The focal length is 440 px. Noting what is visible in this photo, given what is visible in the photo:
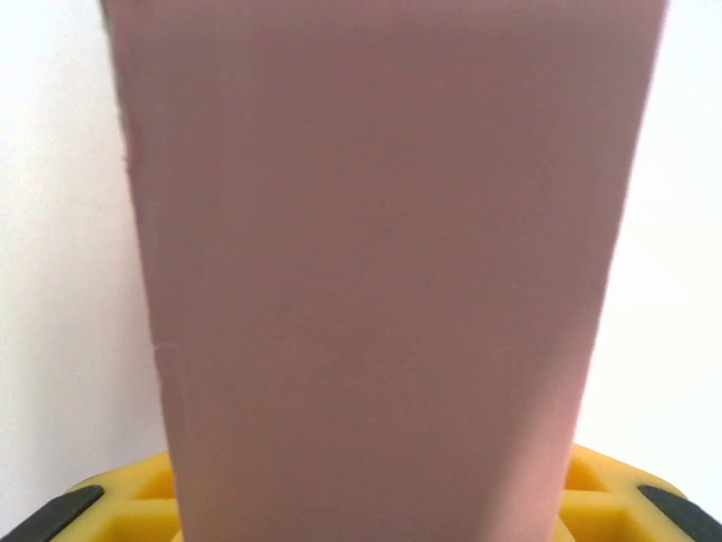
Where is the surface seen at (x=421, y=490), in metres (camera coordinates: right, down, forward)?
(0.007, 0.028, 0.055)

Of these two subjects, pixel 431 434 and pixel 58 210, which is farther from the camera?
pixel 58 210

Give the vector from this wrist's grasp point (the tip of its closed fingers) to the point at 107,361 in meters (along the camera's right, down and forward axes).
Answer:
(-0.072, -0.010, 0.028)

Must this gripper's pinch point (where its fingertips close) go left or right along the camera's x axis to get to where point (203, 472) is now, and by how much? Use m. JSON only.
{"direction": "left", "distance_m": 0.021}

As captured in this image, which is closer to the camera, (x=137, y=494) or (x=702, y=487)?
(x=137, y=494)

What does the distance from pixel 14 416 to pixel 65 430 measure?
0.046 feet

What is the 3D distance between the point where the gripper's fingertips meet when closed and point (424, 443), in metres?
0.043

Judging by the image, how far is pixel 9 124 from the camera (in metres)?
0.091

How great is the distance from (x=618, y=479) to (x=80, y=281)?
0.122 m

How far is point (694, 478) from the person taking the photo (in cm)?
17.7

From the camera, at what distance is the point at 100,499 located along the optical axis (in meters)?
0.061

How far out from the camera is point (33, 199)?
9.8cm

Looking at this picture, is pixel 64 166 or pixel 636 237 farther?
pixel 636 237

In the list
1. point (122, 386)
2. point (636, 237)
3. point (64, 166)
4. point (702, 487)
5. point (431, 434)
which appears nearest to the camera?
point (431, 434)

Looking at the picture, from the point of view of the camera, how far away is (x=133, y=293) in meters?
0.122

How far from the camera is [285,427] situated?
53mm

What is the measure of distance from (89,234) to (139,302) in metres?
0.024

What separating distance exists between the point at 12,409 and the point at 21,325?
22mm

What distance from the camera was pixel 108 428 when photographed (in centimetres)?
12.7

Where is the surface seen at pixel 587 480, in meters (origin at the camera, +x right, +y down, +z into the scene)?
(0.033, 0.031, 0.065)

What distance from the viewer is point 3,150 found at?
0.301 feet

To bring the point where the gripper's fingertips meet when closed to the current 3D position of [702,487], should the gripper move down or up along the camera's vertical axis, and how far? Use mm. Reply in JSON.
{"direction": "down", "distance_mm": 53}

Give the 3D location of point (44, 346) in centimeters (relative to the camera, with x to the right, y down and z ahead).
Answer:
(-7.9, 1.9, 10.8)

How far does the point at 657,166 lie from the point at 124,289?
175 mm

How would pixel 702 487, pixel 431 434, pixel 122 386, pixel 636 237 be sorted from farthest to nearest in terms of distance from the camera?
pixel 702 487
pixel 636 237
pixel 122 386
pixel 431 434

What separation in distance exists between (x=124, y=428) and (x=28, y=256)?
0.059 meters

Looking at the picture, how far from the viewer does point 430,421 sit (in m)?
0.054
